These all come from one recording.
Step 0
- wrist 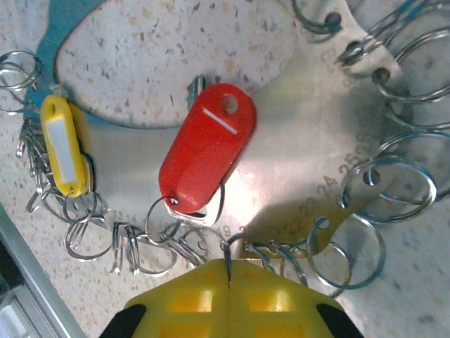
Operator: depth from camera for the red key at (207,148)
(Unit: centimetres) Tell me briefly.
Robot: Roughly 9.3 cm from the viewpoint.
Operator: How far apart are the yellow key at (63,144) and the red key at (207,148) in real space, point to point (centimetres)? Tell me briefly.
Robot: Estimated: 7.9 cm.
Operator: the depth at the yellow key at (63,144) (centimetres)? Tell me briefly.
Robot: 12.9 cm.
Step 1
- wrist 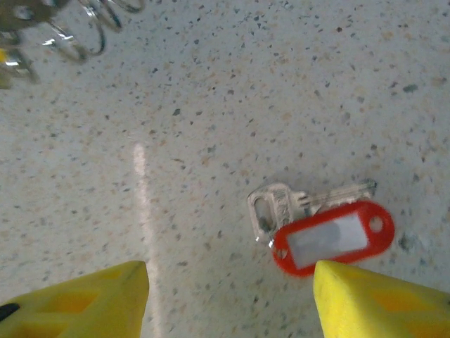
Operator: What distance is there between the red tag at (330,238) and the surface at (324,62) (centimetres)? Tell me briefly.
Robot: Estimated: 7.8 cm.
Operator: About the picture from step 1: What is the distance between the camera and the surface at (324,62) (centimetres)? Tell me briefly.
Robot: The depth is 12.6 cm.
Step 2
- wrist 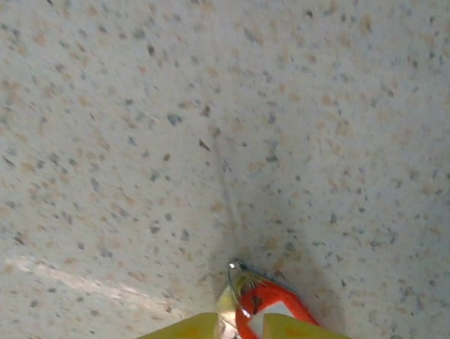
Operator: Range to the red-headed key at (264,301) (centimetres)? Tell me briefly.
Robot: Its depth is about 11.0 cm.
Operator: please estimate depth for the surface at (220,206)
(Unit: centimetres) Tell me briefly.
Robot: The camera is 11.3 cm from the surface at (220,206).
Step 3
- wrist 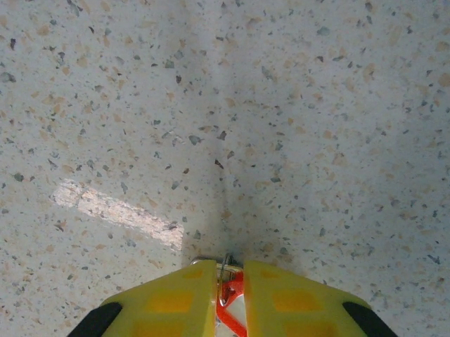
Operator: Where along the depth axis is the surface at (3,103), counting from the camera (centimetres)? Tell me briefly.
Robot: The depth is 10.0 cm.
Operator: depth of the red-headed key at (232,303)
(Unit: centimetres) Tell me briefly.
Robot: The red-headed key at (232,303) sits about 10.7 cm away.
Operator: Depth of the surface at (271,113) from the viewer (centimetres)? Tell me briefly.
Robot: Looks like 9.3 cm.
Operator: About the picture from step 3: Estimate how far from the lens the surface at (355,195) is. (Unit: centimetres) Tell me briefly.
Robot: That's 9.7 cm.
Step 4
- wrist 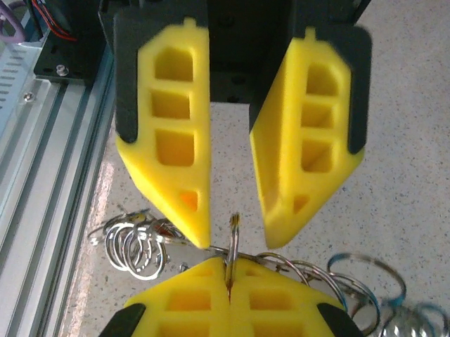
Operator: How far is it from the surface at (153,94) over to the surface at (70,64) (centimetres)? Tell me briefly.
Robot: The distance is about 33.7 cm.
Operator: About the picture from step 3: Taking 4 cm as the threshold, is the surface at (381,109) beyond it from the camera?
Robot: Yes
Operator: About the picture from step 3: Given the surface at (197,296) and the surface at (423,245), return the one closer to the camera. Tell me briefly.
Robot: The surface at (197,296) sits closer.
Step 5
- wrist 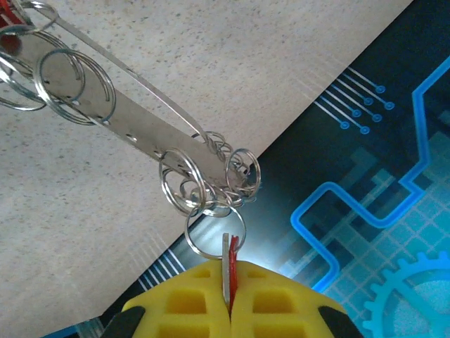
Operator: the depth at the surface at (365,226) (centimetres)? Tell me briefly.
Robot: Close to 56.2 cm.
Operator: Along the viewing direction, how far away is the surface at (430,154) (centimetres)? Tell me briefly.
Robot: I'd say 55.5 cm.
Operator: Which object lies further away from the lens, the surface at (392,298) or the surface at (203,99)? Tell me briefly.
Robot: The surface at (392,298) is deeper.
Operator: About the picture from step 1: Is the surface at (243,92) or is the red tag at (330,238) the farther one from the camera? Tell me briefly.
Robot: The surface at (243,92) is the farther one.
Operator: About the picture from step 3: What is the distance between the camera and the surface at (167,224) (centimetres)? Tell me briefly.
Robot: The surface at (167,224) sits about 10.4 cm away.
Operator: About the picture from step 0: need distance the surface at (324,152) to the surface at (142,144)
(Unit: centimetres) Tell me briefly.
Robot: 7.4 cm or so.
